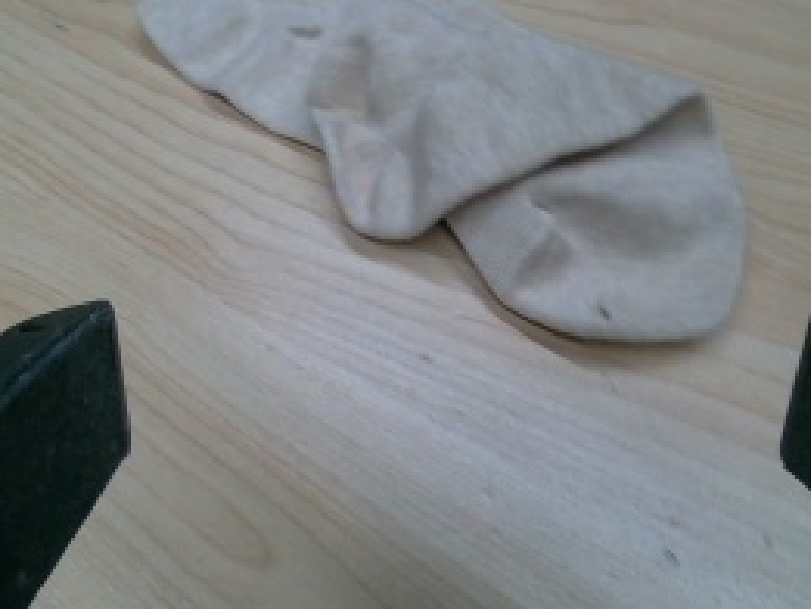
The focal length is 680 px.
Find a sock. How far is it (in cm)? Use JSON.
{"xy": [489, 128], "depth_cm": 17.7}
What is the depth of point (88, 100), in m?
0.229
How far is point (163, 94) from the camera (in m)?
0.231
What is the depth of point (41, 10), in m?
0.258
